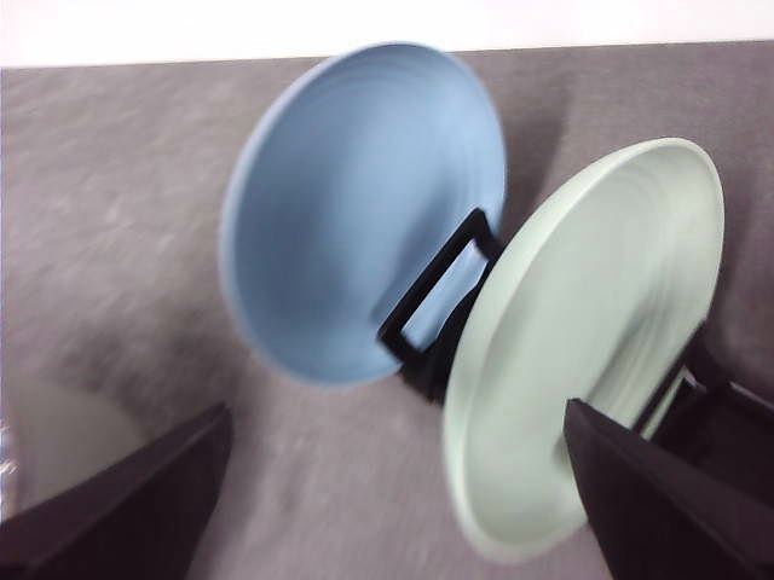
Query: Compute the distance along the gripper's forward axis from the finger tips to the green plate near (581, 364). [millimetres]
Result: 152 millimetres.
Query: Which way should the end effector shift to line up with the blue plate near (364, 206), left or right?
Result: Left.
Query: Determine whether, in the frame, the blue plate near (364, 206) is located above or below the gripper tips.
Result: Above.
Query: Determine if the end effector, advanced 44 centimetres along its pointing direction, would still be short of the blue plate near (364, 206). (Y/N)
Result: N.
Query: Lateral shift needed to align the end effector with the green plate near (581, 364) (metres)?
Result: Right 0.097 metres.
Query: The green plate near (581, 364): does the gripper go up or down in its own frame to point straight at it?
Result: Down.
